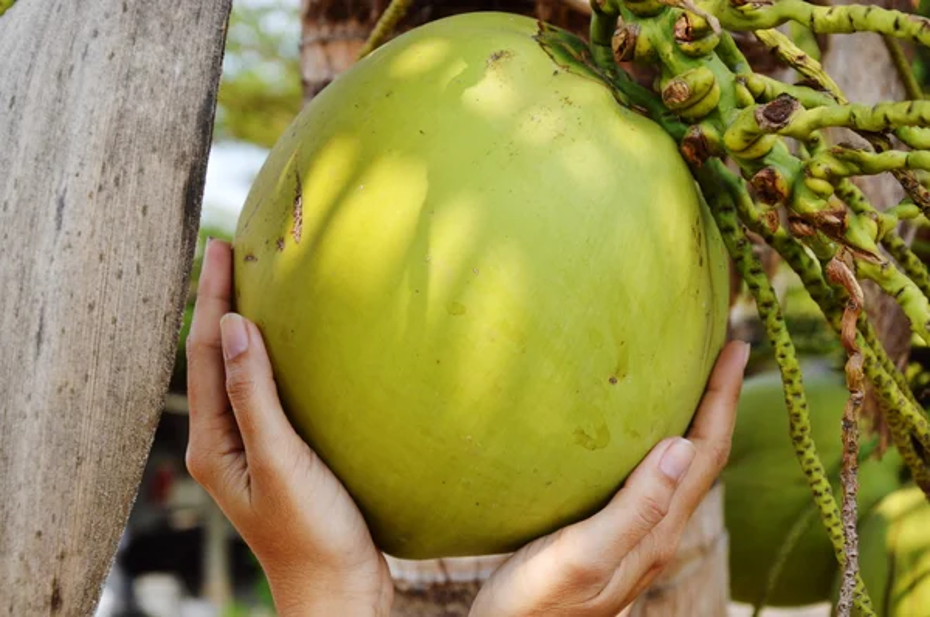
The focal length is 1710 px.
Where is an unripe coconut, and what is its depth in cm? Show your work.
Location: (481, 284)
Edges: (434, 24), (527, 540)
Apparent size = √((527 − 434)² + (540 − 24)²) = 524 px
True size ≈ 20.0 cm
Depth = focal length × true size ÷ apparent size = 1710 × 20.0 ÷ 524 = 65.3 cm
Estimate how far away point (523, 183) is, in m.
0.638
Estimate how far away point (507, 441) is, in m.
0.644
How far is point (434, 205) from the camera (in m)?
0.639
